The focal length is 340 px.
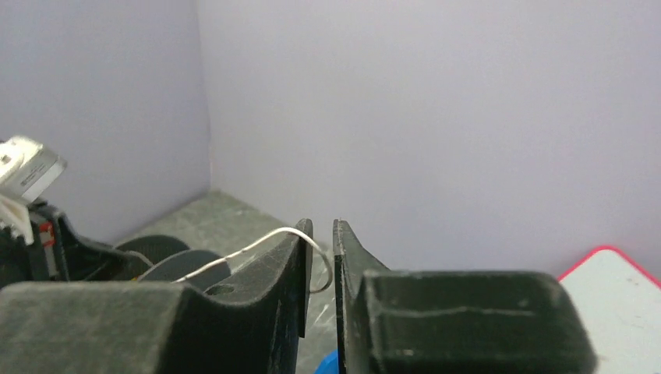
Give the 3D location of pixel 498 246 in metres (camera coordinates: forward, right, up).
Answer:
(0.649, 0.312, -0.118)

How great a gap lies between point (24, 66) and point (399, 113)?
0.649 metres

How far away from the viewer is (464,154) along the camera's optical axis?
2.015ft

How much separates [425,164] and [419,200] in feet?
0.265

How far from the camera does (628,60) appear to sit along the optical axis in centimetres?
45.3

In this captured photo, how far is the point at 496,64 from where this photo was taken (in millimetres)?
534

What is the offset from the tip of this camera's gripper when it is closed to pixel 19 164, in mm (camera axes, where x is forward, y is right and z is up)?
(86, -217, 33)

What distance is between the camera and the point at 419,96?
61.6 cm

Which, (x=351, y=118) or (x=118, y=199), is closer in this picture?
(x=351, y=118)

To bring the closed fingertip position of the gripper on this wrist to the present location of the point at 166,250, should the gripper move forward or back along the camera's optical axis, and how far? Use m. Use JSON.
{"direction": "forward", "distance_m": 0.267}

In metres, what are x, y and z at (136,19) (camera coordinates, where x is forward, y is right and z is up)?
(0.682, -0.407, 0.339)

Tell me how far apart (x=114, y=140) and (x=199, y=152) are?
24.7 cm

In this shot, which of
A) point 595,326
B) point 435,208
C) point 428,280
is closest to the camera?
point 428,280

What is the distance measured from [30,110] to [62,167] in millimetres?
466

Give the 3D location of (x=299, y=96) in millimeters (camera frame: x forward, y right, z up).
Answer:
(752, -82, 198)

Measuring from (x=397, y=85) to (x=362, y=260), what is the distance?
1.919 feet

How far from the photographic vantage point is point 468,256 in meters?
0.691

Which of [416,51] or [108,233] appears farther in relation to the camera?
[108,233]

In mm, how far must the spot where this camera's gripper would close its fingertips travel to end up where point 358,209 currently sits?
644

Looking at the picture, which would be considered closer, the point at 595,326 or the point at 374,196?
the point at 595,326

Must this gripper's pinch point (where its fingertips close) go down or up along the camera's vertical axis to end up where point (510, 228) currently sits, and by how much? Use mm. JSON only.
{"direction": "down", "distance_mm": 61}

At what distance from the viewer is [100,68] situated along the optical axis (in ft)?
2.149

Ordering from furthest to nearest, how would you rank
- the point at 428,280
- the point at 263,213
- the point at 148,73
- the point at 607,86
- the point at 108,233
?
the point at 263,213, the point at 108,233, the point at 148,73, the point at 607,86, the point at 428,280

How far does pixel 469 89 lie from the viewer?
0.568 m

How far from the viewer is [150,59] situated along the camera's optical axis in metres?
0.738

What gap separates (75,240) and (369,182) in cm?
54.5

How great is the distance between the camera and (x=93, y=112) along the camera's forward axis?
2.213ft
